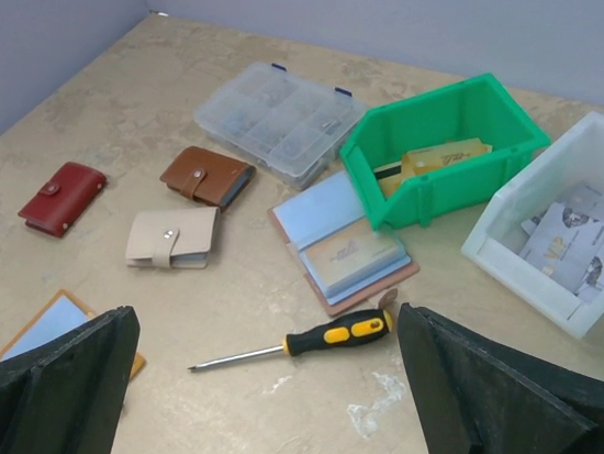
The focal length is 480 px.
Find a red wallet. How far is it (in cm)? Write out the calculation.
Location: (62, 199)
Edges: (35, 229), (92, 167)
Size in pixels = √((92 − 35)² + (229 − 167)²) = 84 px
Actual size ≈ 11.1 cm
Depth = focal length × actual size ÷ size in pixels = 480 × 11.1 ÷ 84 = 63.4 cm
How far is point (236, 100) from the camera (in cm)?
66.0
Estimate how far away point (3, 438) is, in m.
0.075
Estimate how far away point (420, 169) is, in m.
0.550
